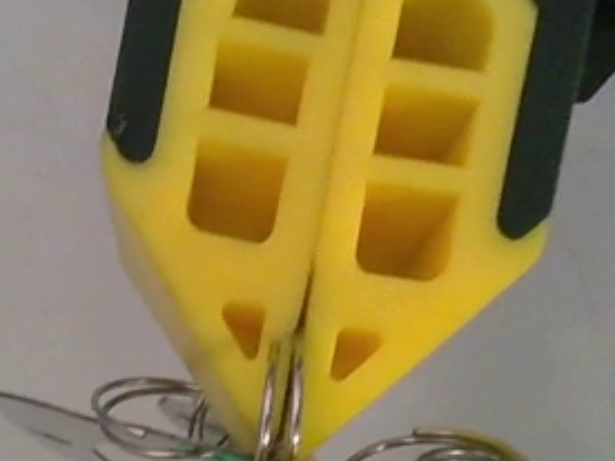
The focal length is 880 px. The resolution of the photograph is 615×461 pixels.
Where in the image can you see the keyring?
(279,424)

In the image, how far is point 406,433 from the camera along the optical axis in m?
0.293

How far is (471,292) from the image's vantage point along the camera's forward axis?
100 mm

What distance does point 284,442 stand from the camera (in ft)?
0.322

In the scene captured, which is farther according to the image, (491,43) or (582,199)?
(582,199)

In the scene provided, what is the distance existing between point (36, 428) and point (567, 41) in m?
0.274

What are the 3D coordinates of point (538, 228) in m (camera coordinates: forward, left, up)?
(0.100, -0.025, 0.000)

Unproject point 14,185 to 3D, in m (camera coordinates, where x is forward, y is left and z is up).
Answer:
(0.378, 0.130, 0.020)

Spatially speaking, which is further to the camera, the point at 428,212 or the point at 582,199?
the point at 582,199

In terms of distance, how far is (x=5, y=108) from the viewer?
400mm

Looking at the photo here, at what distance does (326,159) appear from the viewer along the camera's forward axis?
0.097 m

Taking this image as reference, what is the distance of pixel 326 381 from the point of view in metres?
0.099

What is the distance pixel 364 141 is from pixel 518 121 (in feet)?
0.056

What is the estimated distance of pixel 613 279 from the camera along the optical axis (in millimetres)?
300

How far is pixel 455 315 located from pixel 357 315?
11 mm

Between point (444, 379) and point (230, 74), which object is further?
point (444, 379)

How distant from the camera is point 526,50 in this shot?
0.322ft

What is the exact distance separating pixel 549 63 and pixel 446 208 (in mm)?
19
